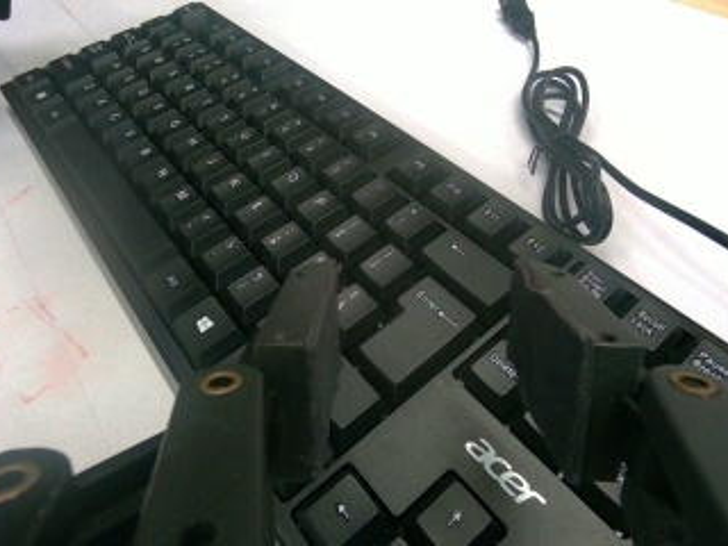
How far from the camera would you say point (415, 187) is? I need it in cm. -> Looks like 18.6 cm.
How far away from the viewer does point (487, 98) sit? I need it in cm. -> Somewhere near 25.9 cm.
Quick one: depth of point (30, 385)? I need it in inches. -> It's about 6.8 in away.
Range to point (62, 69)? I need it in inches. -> Roughly 10.8 in from the viewpoint.
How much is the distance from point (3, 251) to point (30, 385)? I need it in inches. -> It comes to 3.0 in.
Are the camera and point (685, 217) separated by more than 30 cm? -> nope
